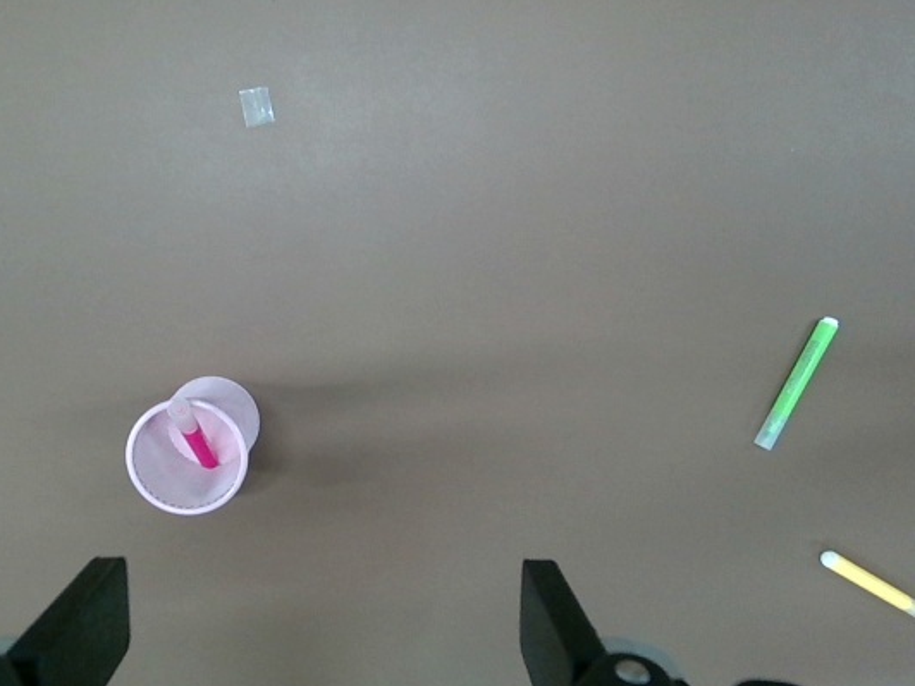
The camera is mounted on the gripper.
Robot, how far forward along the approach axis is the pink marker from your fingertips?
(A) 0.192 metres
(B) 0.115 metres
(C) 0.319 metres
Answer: C
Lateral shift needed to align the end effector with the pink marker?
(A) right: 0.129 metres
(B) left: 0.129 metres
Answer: B
